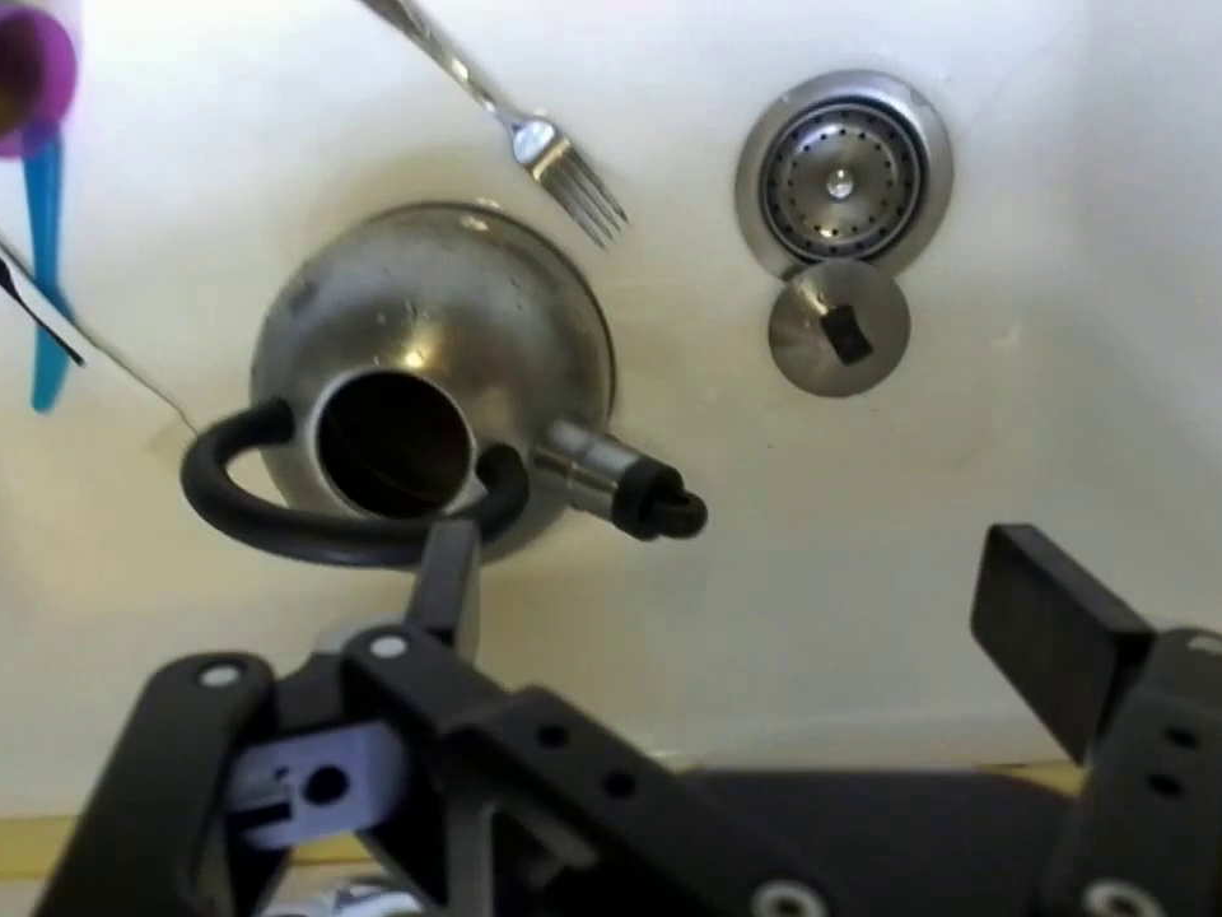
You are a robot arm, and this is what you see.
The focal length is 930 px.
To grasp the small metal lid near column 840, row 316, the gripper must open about 73 mm.
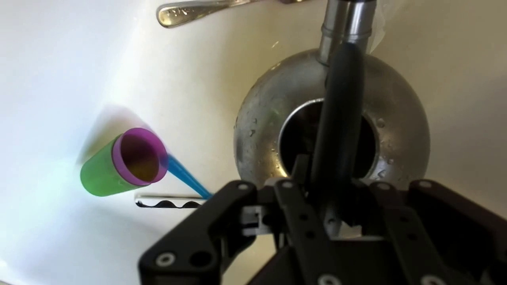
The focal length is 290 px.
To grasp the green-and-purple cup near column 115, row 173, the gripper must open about 66 mm.
